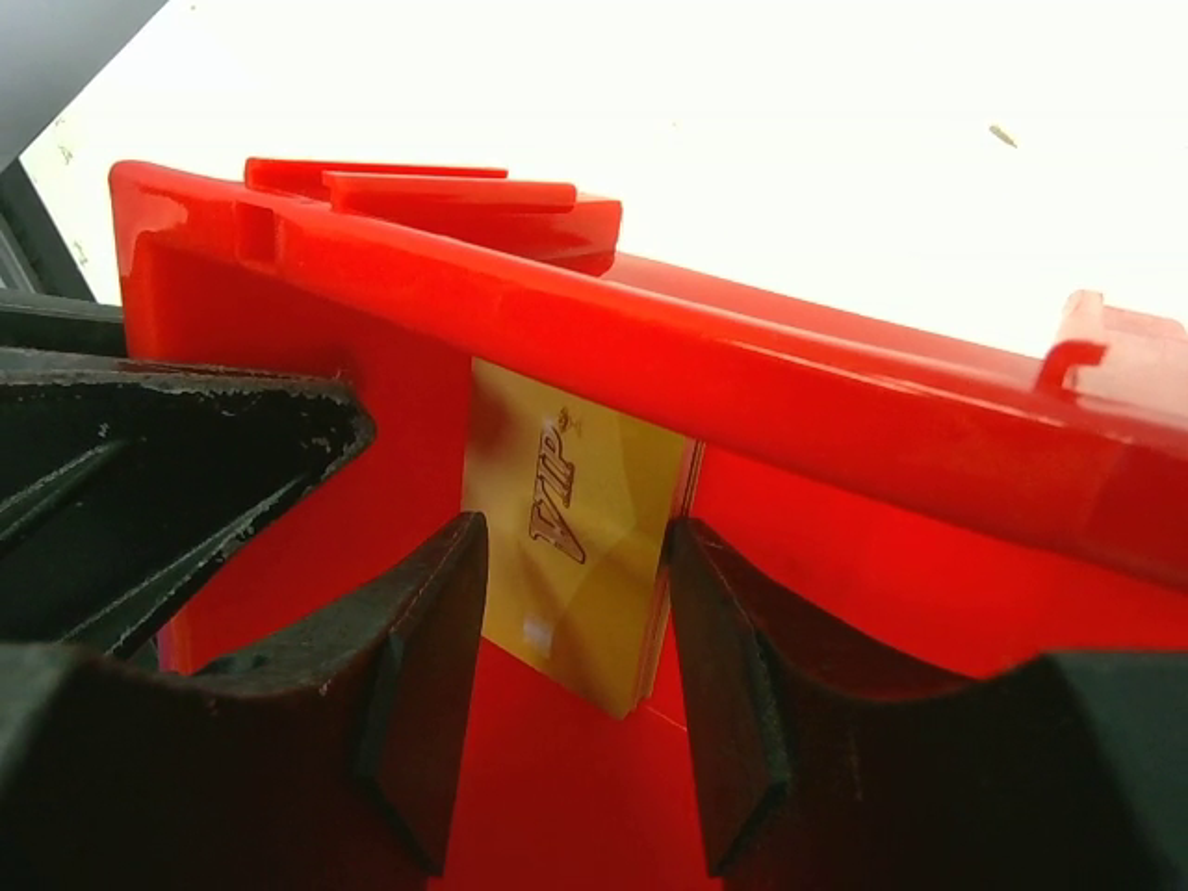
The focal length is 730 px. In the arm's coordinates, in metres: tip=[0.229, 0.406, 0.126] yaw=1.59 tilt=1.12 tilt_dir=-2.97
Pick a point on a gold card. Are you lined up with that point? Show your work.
Gold card: at (576, 481)
Where the gripper would land if lowered straight down: (583, 537)
Offset right in the picture ≈ 0.000 m
Offset up in the picture ≈ 0.011 m
Picture right, in the arm's axes = (cos(yaw), sin(yaw)) = (cos(1.59), sin(1.59)) = (-0.019, 1.000)
Picture up, in the arm's axes = (-sin(yaw), cos(yaw)) = (-1.000, -0.019)
Move = offset right · picture right + offset up · picture up = 0.000 · (-0.019, 1.000) + 0.011 · (-1.000, -0.019) = (-0.011, 0.000) m
Goal = tip + move = (0.229, 0.406) + (-0.011, 0.000) = (0.218, 0.406) m
Distance to move = √((-0.011)² + 0.000²) = 0.011 m
Lined up (within 0.02 m)? 0.011 < 0.02, so yes
